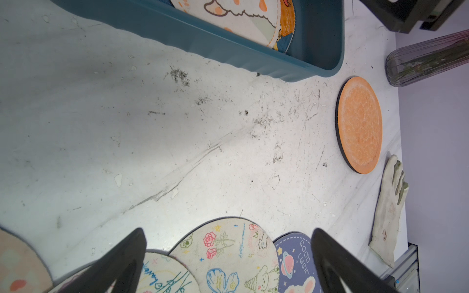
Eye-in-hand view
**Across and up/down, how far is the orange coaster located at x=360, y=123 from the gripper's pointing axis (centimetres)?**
right by 30.9 cm, down by 4.8 cm

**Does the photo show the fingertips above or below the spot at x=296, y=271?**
above

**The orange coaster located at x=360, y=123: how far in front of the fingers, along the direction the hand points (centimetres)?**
roughly 30.7 cm

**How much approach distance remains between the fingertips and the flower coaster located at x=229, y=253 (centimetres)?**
roughly 6.7 cm

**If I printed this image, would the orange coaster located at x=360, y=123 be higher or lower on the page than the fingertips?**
higher

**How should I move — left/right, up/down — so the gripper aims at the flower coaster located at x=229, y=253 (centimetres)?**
left by 0.4 cm, down by 12.5 cm

